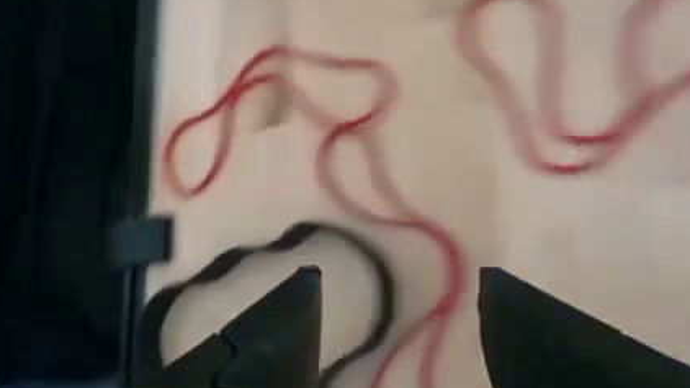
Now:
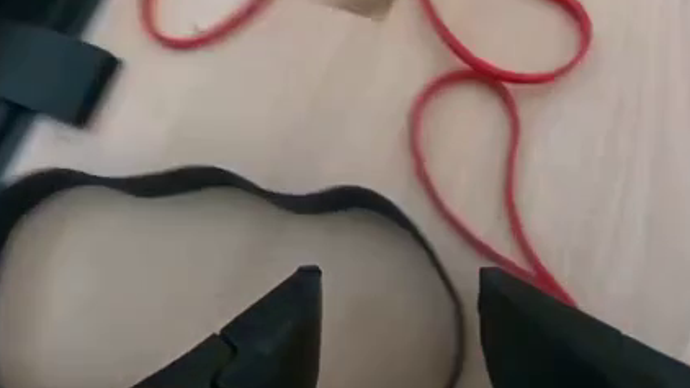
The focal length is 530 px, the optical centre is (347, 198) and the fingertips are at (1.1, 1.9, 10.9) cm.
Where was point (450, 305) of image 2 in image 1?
[374, 266]
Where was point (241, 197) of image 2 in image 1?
[256, 257]
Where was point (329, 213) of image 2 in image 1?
[298, 244]
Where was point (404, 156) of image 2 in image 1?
[322, 190]
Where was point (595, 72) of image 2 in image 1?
[401, 94]
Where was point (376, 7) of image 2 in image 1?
[280, 117]
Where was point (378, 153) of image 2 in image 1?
[307, 197]
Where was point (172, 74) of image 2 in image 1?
[200, 208]
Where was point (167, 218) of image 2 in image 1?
[228, 287]
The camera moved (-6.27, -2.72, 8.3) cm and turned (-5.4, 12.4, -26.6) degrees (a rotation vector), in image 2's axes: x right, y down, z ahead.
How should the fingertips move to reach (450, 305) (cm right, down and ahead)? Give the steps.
In image 1: (374, 266)
Lens distortion: small
With the camera's turn undone = (374, 266) rotated by (5.4, -12.4, 26.6) degrees = (240, 196)
Parallax in x = 240 - 450 = -210 px
Pixels from centre = 240 - 347 = -107 px
Depth = (focal length * move right - pixels from centre * move ahead) / parallax = (530 * (-6.27) - (-107) * 8.3) / (-210) = (-3323.1 - (-888.1)) / (-210) = -2435 / (-210) = 11.6 cm
Right of the camera = (x - centre x) * depth / focal length = (450 - 347) * 11.6 / 530 = 2.3 cm
Down from the camera = (y - centre y) * depth / focal length = (305 - 198) * 11.6 / 530 = 2.3 cm
Offset = (right, down, depth) - fingertips = (2.3, 2.3, 11.6) - (1.1, 1.9, 10.9) = (1.2, 0.4, 0.7) cm
Between the fingers? yes
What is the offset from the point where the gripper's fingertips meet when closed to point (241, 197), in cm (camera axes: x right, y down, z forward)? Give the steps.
In image 1: (256, 257)
Lens distortion: small
With the camera's turn undone = (256, 257) rotated by (5.4, -12.4, 26.6) degrees = (129, 133)
Parallax in x = 129 - 241 = -112 px
Pixels from centre = 129 - 347 = -218 px
Depth = (focal length * move right - pixels from centre * move ahead) / parallax = (530 * (-6.27) - (-218) * 8.3) / (-112) = (-3323.1 - (-1809.4)) / (-112) = -1513.7 / (-112) = 13.5 cm
Right of the camera = (x - centre x) * depth / focal length = (241 - 347) * 13.5 / 530 = -2.7 cm
Down from the camera = (y - centre y) * depth / focal length = (197 - 198) * 13.5 / 530 = 0.0 cm
Offset = (right, down, depth) - fingertips = (-2.7, 0.0, 13.5) - (1.1, 1.9, 10.9) = (-3.8, -1.9, 2.6) cm
Between the fingers? no
